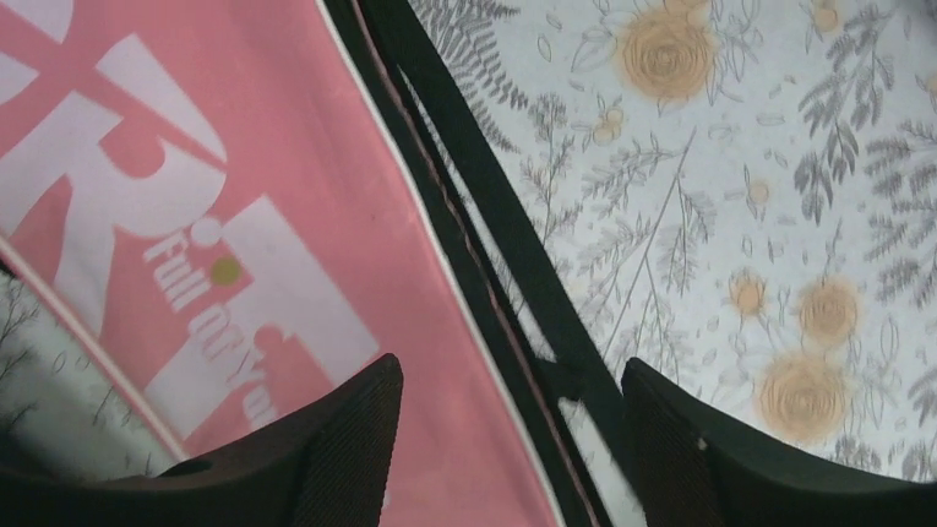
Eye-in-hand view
**Quick one: in the image, is the floral table cover at column 766, row 153 down or up from the black strap at column 402, row 39?**
down

**Assuming the fingertips can cover 7 cm in a straight line, is the pink bag at column 218, row 223 close enough for them to reach?**
no

**in this photo, which way does the pink bag at column 218, row 223 have to slide to end up at the black strap at column 402, row 39: right or left?**
right

